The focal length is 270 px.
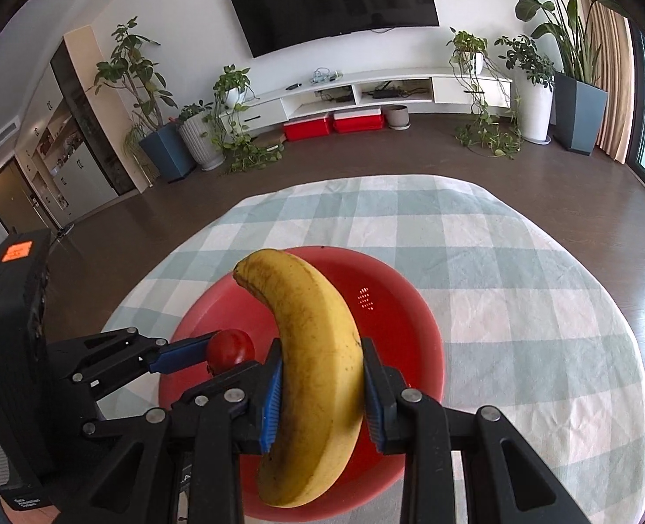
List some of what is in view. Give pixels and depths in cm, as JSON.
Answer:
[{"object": "banana", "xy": [316, 376], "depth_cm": 8.6}]

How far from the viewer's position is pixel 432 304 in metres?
0.212

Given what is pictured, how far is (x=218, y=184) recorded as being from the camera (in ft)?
5.755

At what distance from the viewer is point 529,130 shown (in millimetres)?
1212

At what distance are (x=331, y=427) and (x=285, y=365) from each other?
30 millimetres

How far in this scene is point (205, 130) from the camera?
1.771m

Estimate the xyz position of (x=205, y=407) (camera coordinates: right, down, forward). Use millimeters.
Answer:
(-37, 45, 69)

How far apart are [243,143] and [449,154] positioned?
140.6 cm

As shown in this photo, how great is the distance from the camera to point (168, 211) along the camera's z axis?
5.767ft

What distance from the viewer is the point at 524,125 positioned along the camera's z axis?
1209 millimetres

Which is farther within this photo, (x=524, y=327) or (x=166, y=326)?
(x=166, y=326)

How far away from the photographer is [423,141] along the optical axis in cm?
145.3

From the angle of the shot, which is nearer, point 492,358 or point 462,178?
point 492,358

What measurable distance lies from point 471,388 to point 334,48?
2077 mm

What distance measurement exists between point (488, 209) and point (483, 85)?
1511 mm

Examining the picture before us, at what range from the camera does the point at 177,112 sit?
72.48 inches

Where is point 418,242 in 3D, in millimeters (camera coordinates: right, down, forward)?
(99, -21, 266)

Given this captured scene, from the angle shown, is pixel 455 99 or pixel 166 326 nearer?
pixel 166 326
